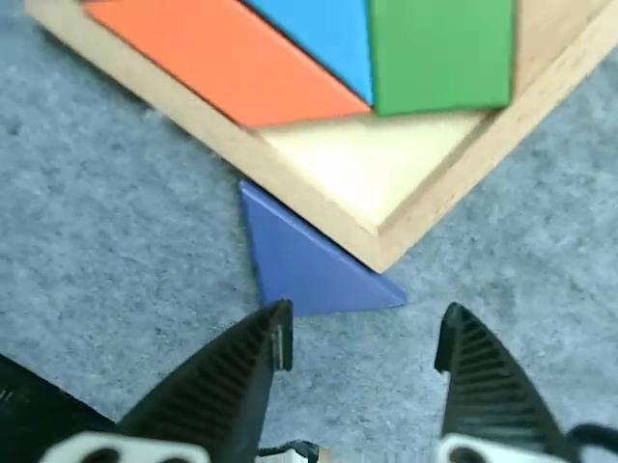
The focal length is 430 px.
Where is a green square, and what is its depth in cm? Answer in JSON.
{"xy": [440, 52], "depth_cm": 10.9}
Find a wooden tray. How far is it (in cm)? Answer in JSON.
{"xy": [374, 180], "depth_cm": 13.1}
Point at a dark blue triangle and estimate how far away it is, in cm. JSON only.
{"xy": [303, 269], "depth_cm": 14.2}
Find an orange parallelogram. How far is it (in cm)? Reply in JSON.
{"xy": [215, 45], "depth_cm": 11.2}
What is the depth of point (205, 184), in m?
0.14
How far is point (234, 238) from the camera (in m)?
0.14
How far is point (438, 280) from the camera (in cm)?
14.7
